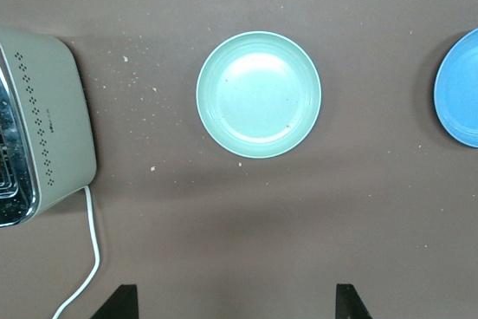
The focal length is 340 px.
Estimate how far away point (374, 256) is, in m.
0.626
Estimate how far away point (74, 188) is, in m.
0.506
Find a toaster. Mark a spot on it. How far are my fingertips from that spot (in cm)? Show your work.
Where the fingertips would meet: at (238, 291), depth: about 16.4 cm
Toaster: at (35, 113), depth: about 41.2 cm
Forward = object depth - fingertip depth = 41.2 - 16.4 = 24.8 cm
Right of the fingertips: about -26.6 cm
Down from the fingertips: about -12.5 cm
Straight-line distance = sqrt(forward^2 + right^2 + down^2) = sqrt(24.8^2 + (-26.6)^2 + (-12.5)^2) = 38.5 cm
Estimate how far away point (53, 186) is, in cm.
43.8
